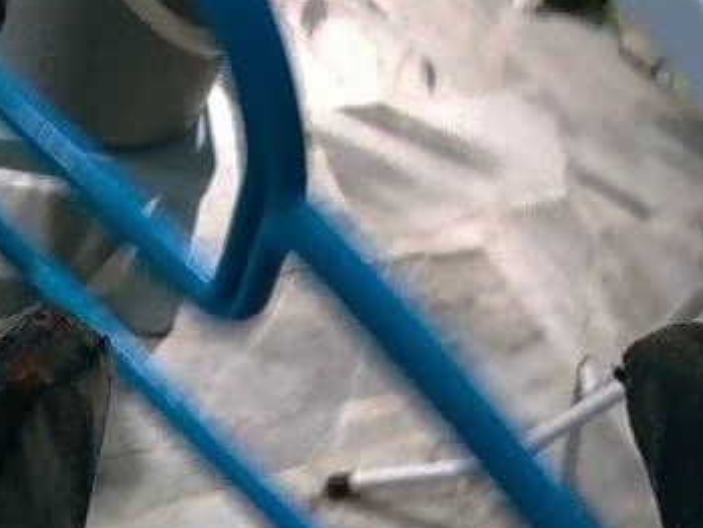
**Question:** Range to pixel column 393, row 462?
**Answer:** I'd say 105.6 cm.

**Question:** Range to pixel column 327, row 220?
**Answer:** I'd say 11.4 cm.

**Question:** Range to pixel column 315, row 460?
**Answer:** I'd say 100.1 cm.

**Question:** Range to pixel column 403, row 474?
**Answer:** I'd say 98.4 cm.

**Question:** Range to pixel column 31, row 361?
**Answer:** I'd say 8.0 cm.

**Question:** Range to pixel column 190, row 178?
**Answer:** I'd say 86.2 cm.

